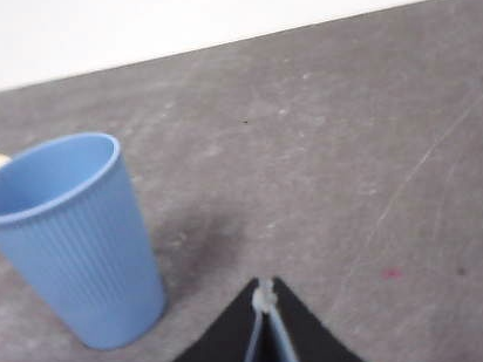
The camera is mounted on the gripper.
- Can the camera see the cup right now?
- Yes.
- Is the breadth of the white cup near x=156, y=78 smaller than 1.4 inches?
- Not in frame.
